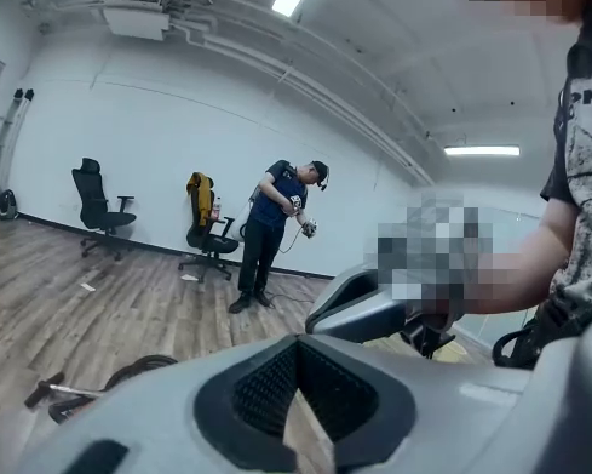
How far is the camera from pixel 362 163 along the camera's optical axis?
337.0cm

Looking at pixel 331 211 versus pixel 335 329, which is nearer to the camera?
pixel 335 329

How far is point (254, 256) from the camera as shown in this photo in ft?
5.808

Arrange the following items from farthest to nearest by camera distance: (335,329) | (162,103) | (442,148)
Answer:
(442,148) > (162,103) > (335,329)

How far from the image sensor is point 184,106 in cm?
196.2

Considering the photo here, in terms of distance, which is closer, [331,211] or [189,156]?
[189,156]

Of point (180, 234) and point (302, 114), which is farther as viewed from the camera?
point (302, 114)

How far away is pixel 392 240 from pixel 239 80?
316.7 centimetres

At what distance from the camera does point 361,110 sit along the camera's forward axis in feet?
9.146

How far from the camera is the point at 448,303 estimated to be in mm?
126

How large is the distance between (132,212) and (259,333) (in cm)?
231.3

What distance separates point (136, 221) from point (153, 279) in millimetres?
1071

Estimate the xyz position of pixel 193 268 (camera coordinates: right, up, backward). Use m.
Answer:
(-1.336, -0.400, -2.163)

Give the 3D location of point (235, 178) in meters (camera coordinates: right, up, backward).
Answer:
(-0.862, 0.839, -2.495)

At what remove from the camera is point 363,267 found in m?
0.201

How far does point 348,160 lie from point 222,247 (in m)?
2.664

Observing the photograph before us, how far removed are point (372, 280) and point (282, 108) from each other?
123.02 inches

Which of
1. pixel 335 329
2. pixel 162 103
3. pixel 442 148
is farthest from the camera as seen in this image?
pixel 442 148

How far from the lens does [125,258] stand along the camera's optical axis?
1.697 meters

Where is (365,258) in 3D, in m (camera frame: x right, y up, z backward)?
(1.564, -0.486, -3.981)

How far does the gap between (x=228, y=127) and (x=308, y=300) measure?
8.638 ft

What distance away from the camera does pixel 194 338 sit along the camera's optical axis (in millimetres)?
1066

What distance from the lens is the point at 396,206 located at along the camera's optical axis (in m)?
4.060
